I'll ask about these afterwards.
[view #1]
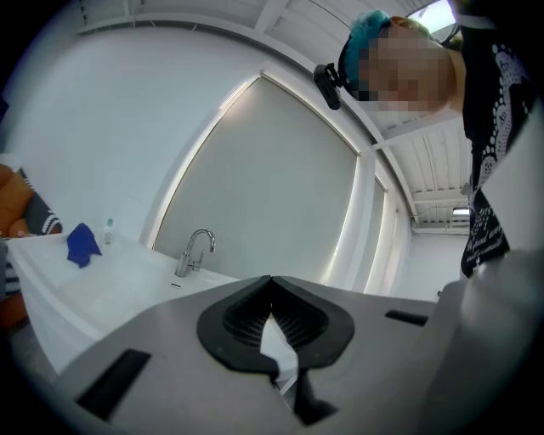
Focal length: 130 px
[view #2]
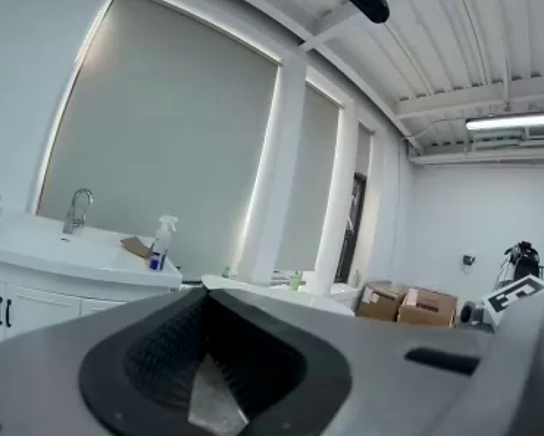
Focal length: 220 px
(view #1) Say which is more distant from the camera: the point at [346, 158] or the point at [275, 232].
The point at [346, 158]

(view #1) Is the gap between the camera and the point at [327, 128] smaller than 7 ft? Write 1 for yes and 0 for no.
1

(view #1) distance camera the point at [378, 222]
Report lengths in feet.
5.7 ft

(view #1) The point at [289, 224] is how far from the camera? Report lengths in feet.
3.4 ft

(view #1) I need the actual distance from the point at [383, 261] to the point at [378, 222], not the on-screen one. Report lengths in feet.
2.2 ft

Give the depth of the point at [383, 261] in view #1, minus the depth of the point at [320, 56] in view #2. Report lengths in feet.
-1.7 ft

